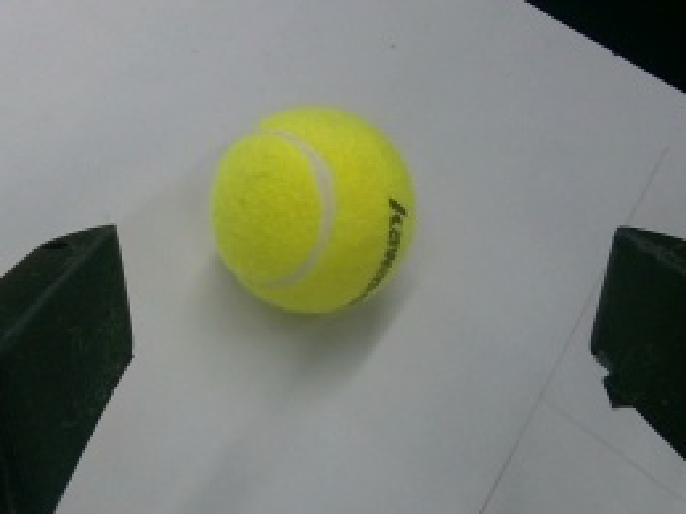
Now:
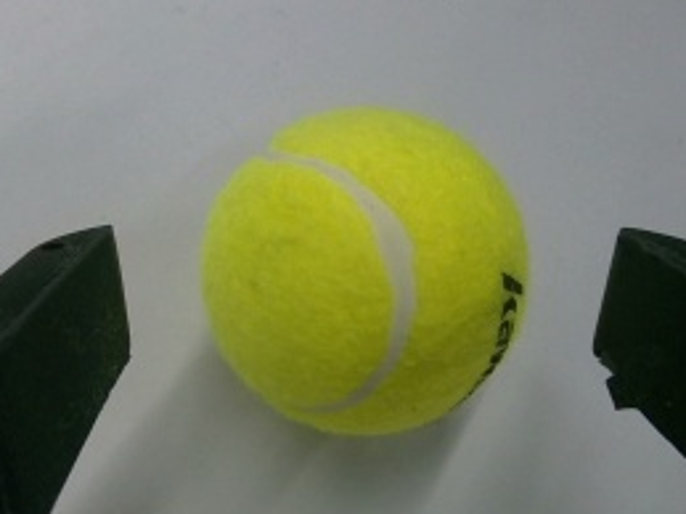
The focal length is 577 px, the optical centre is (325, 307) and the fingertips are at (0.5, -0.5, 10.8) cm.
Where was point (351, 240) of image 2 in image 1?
[298, 173]
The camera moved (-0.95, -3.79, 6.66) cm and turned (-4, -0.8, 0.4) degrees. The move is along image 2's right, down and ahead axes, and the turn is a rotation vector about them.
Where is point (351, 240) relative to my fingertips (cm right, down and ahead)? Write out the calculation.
Same point in image 1: (298, 173)
Lens distortion: small
Corrected for the turn = (298, 173) rotated by (4, 0.8, -0.4) degrees = (305, 130)
Disparity in y = 130 - 240 = -110 px
Pixels from centre = 130 - 307 = -177 px
Depth = (focal length × move down - pixels from centre × move ahead) / disparity = (577 × (-3.79) - (-177) × 6.66) / (-110) = (-2186.83 - (-1178.82)) / (-110) = -1008.01 / (-110) = 9.2 cm
Right of the camera = (x - centre x) × depth / focal length = (351 - 325) × 9.2 / 577 = 0.4 cm
Down from the camera = (y - centre y) × depth / focal length = (240 - 307) × 9.2 / 577 = -1.1 cm
Offset = (right, down, depth) - fingertips = (0.4, -1.1, 9.2) - (0.5, -0.5, 10.8) = (-0.1, -0.6, -1.6) cm
Between the fingers? maybe
